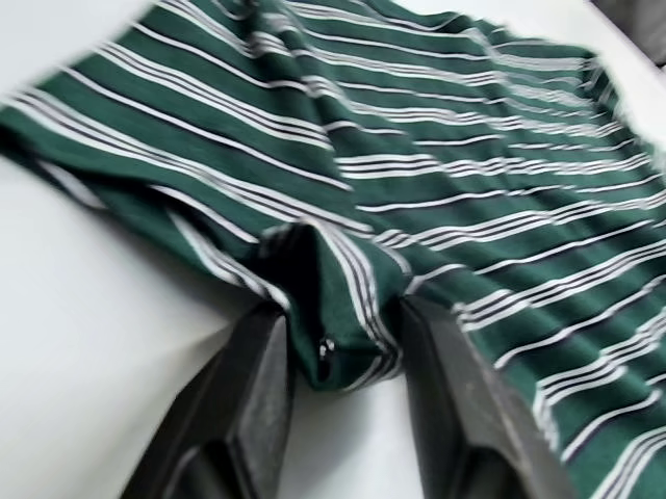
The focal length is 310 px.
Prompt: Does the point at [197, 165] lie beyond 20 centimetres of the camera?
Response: no

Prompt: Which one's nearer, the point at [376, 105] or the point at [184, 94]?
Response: the point at [184, 94]

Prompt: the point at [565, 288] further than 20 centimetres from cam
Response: no

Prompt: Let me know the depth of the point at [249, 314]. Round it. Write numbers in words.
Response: eight centimetres

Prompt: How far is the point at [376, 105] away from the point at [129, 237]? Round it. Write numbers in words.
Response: thirteen centimetres

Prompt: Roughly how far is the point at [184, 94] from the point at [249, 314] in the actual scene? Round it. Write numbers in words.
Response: nine centimetres

